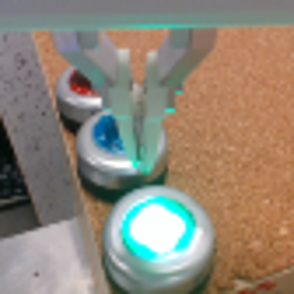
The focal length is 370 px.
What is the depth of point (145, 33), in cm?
45.6
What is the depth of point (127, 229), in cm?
21.6
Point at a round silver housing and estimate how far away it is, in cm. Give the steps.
Location: (183, 271)
Edge pixels: (103, 239), (211, 239)
Span in the image = 211 - 103 = 108 px
Actual span: about 6.3 cm
Distance from the camera = focal length * actual span / span in the image = 370 * 6.3 / 108 = 21.6 cm
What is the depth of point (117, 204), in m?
0.23
